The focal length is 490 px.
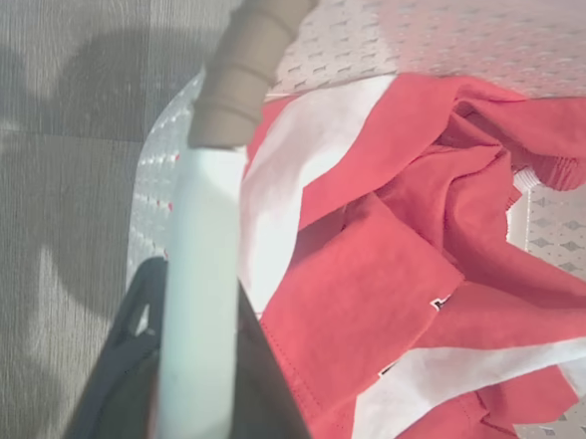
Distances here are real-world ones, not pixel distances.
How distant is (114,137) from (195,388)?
1.232ft

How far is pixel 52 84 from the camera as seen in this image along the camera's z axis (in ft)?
1.233

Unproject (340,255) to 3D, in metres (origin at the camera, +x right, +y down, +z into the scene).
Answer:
(0.018, 0.014, 0.205)

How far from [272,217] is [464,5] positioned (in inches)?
3.78

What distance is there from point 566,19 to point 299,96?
0.311 feet

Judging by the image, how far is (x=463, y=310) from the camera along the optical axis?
0.671ft

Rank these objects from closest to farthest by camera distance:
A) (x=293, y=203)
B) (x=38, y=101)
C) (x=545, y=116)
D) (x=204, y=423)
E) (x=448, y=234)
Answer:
(x=204, y=423) → (x=293, y=203) → (x=448, y=234) → (x=545, y=116) → (x=38, y=101)

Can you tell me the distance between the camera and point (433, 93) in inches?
8.69

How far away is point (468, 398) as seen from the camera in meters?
0.240

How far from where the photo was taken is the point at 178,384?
0.230 ft

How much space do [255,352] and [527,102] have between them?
0.720ft

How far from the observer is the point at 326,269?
0.670 ft

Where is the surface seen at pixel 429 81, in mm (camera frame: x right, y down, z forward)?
(57, -60, 222)

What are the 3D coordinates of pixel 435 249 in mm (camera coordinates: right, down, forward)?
(55, 12, 206)

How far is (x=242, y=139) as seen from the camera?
7.9cm

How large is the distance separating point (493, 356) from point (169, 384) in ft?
0.541

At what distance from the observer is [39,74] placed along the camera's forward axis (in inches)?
14.58

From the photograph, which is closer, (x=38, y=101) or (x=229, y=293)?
(x=229, y=293)

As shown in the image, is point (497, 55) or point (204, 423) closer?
point (204, 423)

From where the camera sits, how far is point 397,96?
0.216 metres

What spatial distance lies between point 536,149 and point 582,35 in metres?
0.069

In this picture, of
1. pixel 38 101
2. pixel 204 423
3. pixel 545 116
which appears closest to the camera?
pixel 204 423

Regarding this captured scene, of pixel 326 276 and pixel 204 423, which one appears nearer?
pixel 204 423
